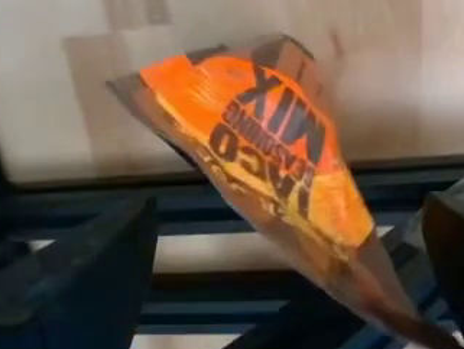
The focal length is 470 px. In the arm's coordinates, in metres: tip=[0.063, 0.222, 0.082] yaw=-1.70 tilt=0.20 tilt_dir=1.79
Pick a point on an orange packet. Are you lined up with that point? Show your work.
Orange packet: at (278, 168)
Where the gripper would land: (306, 190)
Error right in the image ≈ -0.008 m
Error up in the image ≈ 0.005 m
Image right, in the arm's axes = (cos(yaw), sin(yaw)) = (cos(-1.70), sin(-1.70)) = (-0.129, -0.992)
Image up, in the arm's axes = (-sin(yaw), cos(yaw)) = (0.992, -0.129)
Move = error right × image right + error up × image up = -0.008 × (-0.129, -0.992) + 0.005 × (0.992, -0.129) = (0.006, 0.007) m
New position = tip + move = (0.063, 0.222) + (0.006, 0.007) = (0.069, 0.229) m
Length of the move = √(0.006² + 0.007²) = 0.009 m
Lined up (within 0.02 m)? 0.009 < 0.02, so yes
